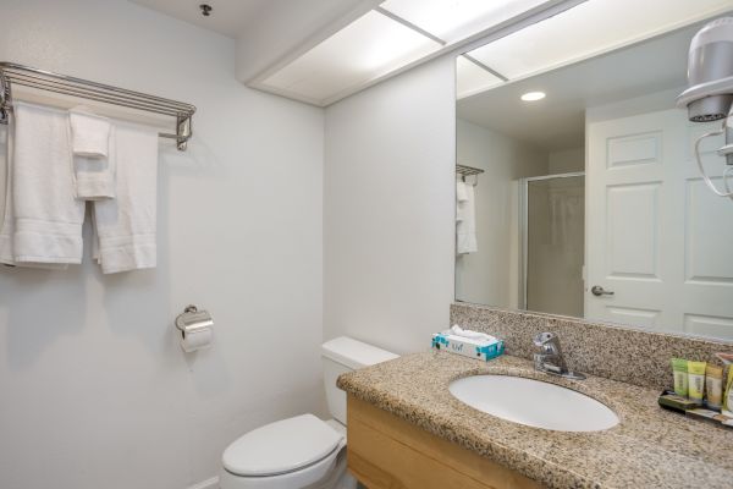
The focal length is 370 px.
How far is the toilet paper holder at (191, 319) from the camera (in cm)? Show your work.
Opposite edges: (175, 325), (209, 313)
Actual size ≈ 16.0 cm
Size in pixels = √((209 - 175)² + (325 - 313)²) = 36 px
Distance from the camera = focal length × actual size / size in pixels = 370 × 16.0 / 36 = 164.4 cm
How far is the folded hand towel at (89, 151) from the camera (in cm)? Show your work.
Opposite edges: (89, 115), (95, 200)
Actual size ≈ 30.2 cm
Size in pixels = √((95 - 89)² + (200 - 115)²) = 85 px
Distance from the camera = focal length × actual size / size in pixels = 370 × 30.2 / 85 = 131.5 cm
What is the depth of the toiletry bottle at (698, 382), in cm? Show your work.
Opposite edges: (696, 361), (694, 401)
Actual size ≈ 9.1 cm
Size in pixels = √((696 - 694)² + (401 - 361)²) = 40 px
Distance from the camera = focal length × actual size / size in pixels = 370 × 9.1 / 40 = 84.2 cm
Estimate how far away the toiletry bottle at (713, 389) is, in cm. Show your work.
Opposite edges: (714, 363), (713, 409)
Actual size ≈ 10.1 cm
Size in pixels = √((714 - 713)² + (409 - 363)²) = 46 px
Distance from the camera = focal length × actual size / size in pixels = 370 × 10.1 / 46 = 81.2 cm
